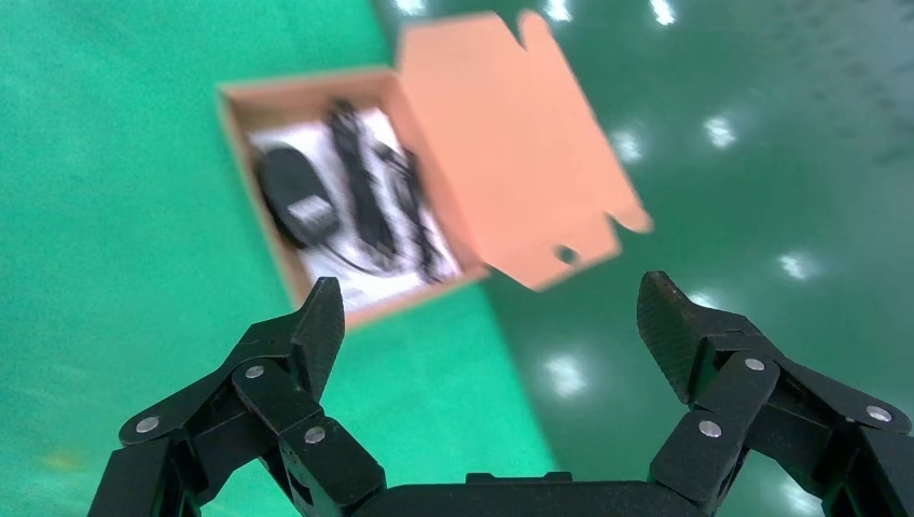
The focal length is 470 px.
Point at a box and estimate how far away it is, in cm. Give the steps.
Location: (481, 99)
Edges: (398, 50), (471, 280)
Apparent size = sqrt((471 - 398)**2 + (280 - 50)**2) = 241 px
Actual size ~ 27.3 cm
Depth = focal length * actual size / apparent size = 470 * 27.3 / 241 = 53.2 cm
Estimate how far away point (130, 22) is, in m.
0.481
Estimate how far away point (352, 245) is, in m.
0.483
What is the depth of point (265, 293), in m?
0.441
